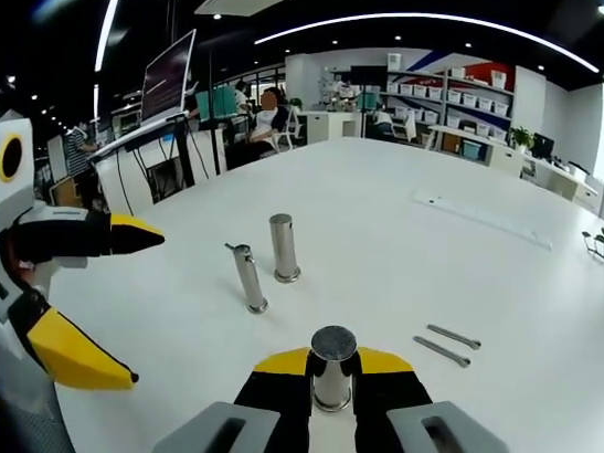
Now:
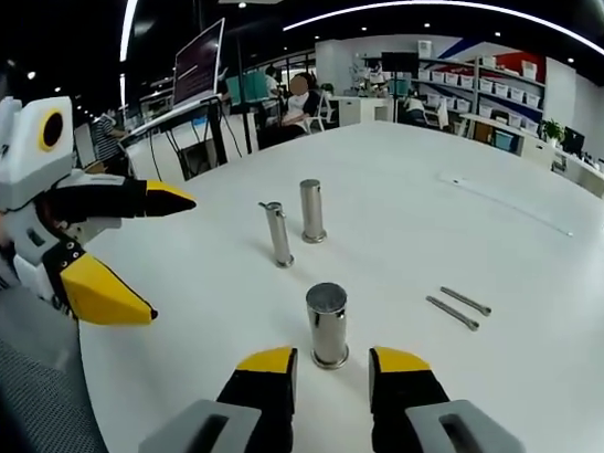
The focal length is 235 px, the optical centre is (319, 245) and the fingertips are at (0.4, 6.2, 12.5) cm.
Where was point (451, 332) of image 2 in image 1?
[442, 369]
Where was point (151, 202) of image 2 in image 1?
[117, 238]
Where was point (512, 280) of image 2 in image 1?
[498, 306]
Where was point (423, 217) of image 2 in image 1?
[401, 244]
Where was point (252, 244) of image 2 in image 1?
[222, 284]
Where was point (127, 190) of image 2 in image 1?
[91, 226]
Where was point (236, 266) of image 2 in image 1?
[206, 312]
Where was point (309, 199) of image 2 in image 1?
[281, 236]
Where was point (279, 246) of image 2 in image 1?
[251, 291]
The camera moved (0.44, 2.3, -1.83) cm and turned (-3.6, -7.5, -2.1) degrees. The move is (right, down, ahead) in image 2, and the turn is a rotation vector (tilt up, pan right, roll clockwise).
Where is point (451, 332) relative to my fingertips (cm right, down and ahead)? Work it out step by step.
Match in image 1: (442, 369)
Lens distortion: too large to triangulate
Depth by eye: about 15.1 cm
Right of the camera: about 10.1 cm
Down from the camera: about 6.6 cm
From the fingertips = (right, down, depth) - fingertips = (10.1, 6.6, 15.1) - (0.4, 6.2, 12.5) = (9.7, 0.4, 2.6) cm
Would closing now pinch that exact spot? no
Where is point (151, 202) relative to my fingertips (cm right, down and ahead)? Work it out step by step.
Match in image 1: (117, 238)
Lens distortion: too large to triangulate
Depth by eye: about 14.9 cm
Right of the camera: about -13.4 cm
Down from the camera: about -3.4 cm
From the fingertips = (right, down, depth) - fingertips = (-13.4, -3.4, 14.9) - (0.4, 6.2, 12.5) = (-13.8, -9.6, 2.4) cm
Would closing now pinch that exact spot? no
